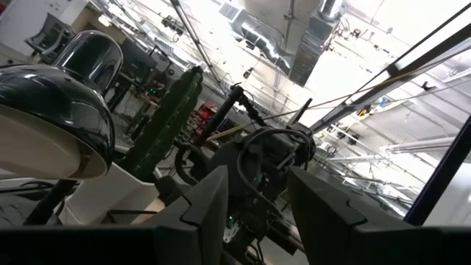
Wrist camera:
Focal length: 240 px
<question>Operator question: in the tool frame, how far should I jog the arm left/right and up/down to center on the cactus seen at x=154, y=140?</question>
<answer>You'd move 6.4 in to the left and 4.1 in down.</answer>
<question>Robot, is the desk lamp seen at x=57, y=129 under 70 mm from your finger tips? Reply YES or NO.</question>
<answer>NO</answer>
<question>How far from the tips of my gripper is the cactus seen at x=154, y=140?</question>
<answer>14.4 in in a straight line.</answer>
